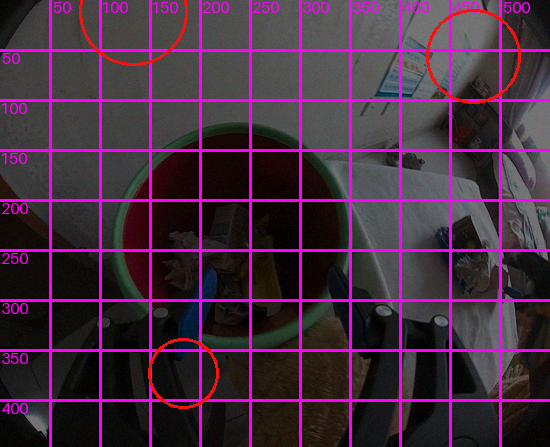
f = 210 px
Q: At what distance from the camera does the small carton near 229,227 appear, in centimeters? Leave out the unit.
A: 33.0
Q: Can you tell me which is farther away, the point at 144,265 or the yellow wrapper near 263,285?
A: yellow wrapper near 263,285
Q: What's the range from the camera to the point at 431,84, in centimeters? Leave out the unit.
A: 75.7
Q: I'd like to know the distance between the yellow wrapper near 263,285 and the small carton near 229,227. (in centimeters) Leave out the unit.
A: 10.5
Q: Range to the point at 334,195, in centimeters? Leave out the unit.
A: 22.0
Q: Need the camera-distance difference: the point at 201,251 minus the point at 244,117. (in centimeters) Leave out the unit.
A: -13.0
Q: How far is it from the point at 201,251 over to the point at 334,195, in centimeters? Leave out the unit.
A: 19.6
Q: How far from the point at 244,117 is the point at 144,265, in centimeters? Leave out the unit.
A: 35.5
